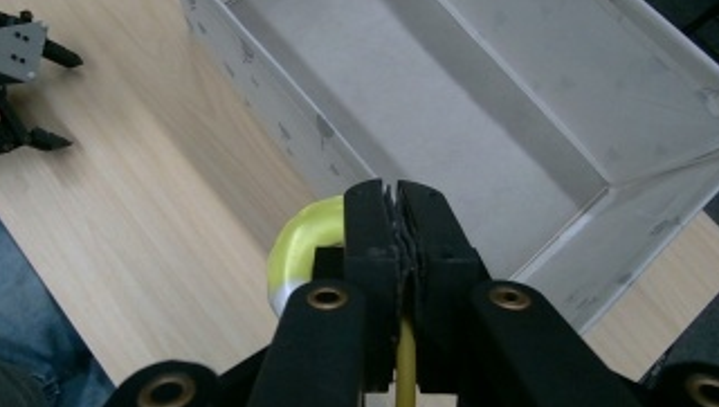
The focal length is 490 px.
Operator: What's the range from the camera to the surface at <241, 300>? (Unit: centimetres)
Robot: Close to 49.4 centimetres.
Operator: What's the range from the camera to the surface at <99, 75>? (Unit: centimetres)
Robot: Close to 53.8 centimetres.
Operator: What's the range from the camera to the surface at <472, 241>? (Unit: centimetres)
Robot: Close to 52.7 centimetres.
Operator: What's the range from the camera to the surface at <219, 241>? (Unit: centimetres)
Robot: Close to 50.6 centimetres.
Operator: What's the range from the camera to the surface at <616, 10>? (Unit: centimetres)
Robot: Close to 42.0 centimetres.
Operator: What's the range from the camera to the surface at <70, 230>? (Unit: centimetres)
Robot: Close to 49.5 centimetres.
